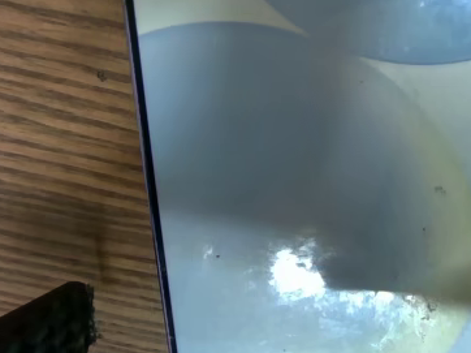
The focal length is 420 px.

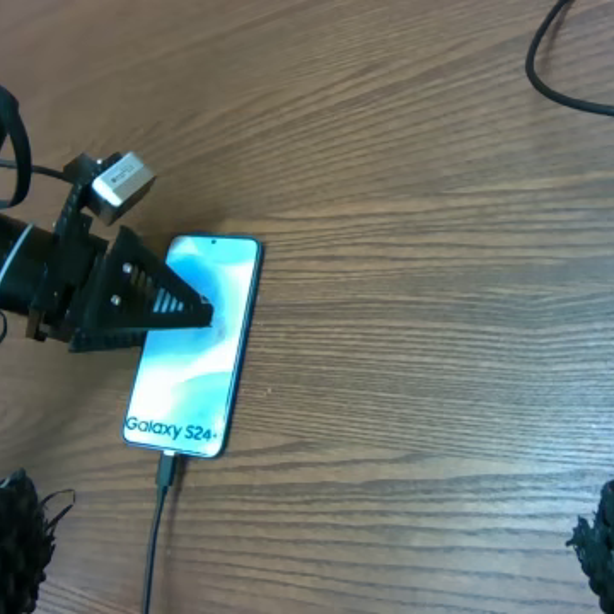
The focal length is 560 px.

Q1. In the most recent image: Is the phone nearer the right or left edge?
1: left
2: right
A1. 1

